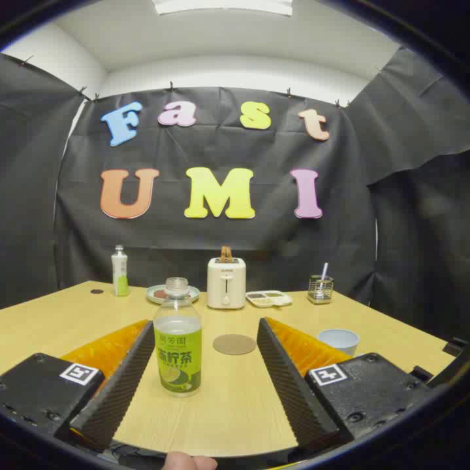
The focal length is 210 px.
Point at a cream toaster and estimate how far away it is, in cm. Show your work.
Pixel: (226, 282)
Opposite edges: (207, 282), (245, 282)
Span in pixels = 245 - 207 = 38 px
True span: about 11.9 cm
Depth = focal length * true span / span in pixels = 210 * 11.9 / 38 = 65.8 cm
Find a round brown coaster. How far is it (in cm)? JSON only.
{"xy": [235, 343], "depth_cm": 39.5}
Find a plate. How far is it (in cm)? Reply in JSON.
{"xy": [156, 295], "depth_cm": 70.3}
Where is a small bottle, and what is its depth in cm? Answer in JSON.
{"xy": [120, 271], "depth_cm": 69.1}
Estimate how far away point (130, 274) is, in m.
0.934
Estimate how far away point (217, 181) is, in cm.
101.4
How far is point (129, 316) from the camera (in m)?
0.521
